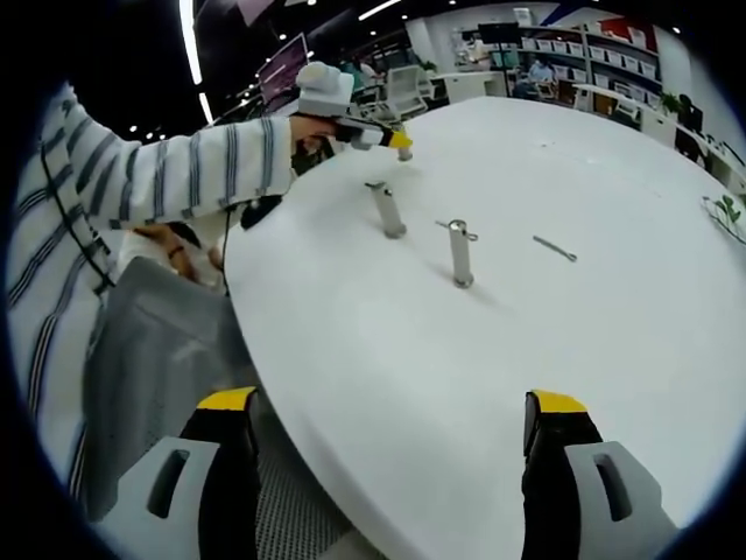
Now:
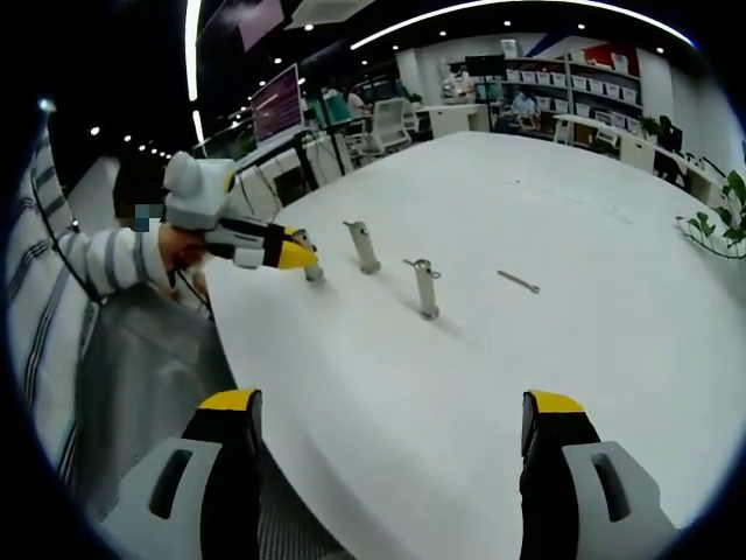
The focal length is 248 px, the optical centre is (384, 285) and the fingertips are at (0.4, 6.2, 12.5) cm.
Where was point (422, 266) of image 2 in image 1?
[457, 227]
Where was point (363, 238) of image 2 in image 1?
[387, 199]
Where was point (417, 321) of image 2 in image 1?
[449, 288]
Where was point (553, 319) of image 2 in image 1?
[591, 291]
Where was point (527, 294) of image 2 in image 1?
[564, 262]
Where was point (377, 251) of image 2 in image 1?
[401, 213]
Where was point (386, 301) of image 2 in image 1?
[414, 267]
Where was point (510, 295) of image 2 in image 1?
[546, 263]
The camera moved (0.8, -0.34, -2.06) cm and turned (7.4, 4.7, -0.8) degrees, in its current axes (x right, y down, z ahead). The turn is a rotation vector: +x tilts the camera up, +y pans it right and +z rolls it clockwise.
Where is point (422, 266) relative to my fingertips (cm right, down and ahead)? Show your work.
Match in image 1: (457, 227)
Lens distortion: too large to triangulate
Depth ≈ 20.0 cm
Right of the camera = (x - centre x) × depth / focal length = (422 - 384) × 20.0 / 248 = 3.1 cm
Down from the camera = (y - centre y) × depth / focal length = (266 - 285) × 20.0 / 248 = -1.5 cm
From the fingertips = (right, down, depth) - fingertips = (3.1, -1.5, 20.0) - (0.4, 6.2, 12.5) = (2.7, -7.7, 7.5) cm
Would closing now pinch that exact spot? no
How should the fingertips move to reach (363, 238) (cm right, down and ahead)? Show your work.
Match in image 1: (387, 199)
Lens distortion: small
With the camera's turn undone = (387, 199) rotated by (-7.4, -4.7, 0.8) degrees = (368, 233)
Parallax in x = 368 - 363 = 5 px, too small to triangulate
Depth ≈ 27.9 cm
Right of the camera = (x - centre x) × depth / focal length = (363 - 384) × 27.9 / 248 = -2.4 cm
Down from the camera = (y - centre y) × depth / focal length = (238 - 285) × 27.9 / 248 = -5.3 cm
From the fingertips = (right, down, depth) - fingertips = (-2.4, -5.3, 27.9) - (0.4, 6.2, 12.5) = (-2.8, -11.5, 15.4) cm
Would closing now pinch that exact spot? no
